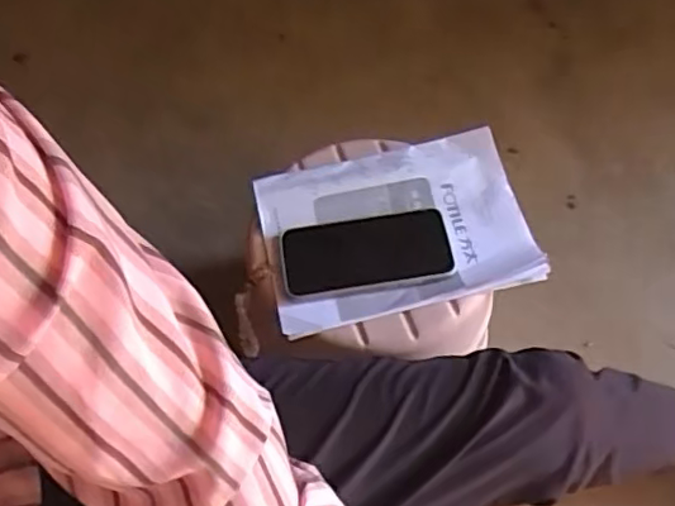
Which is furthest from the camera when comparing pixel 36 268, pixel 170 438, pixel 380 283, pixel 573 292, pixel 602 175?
pixel 602 175

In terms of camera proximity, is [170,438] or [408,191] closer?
[170,438]

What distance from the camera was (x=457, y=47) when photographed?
1.192 meters

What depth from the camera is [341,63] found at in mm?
1212

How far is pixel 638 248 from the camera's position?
100.0 centimetres

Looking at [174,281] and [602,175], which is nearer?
[174,281]

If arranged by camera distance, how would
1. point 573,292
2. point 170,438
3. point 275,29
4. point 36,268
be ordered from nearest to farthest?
point 36,268 < point 170,438 < point 573,292 < point 275,29

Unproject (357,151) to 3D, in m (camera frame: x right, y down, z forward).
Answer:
(0.023, -0.112, 0.786)

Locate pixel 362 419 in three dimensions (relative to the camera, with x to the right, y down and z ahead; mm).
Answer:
(18, 116, 497)

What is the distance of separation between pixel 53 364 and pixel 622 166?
971 mm

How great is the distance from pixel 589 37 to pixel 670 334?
0.555 meters

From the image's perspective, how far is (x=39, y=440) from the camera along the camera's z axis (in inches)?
11.24

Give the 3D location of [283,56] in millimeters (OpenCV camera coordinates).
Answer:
(-98, -356, 1294)

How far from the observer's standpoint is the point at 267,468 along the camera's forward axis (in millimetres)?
339

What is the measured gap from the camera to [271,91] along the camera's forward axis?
1346 mm

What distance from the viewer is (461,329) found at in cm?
68.2

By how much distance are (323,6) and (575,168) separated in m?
0.515

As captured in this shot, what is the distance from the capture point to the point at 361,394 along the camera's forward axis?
0.502 metres

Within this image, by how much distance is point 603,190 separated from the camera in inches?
41.27

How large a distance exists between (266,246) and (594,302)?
0.485 metres

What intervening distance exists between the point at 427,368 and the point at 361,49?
0.784 m

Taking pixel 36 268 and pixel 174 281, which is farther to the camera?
pixel 174 281

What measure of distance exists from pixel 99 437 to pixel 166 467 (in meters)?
0.036
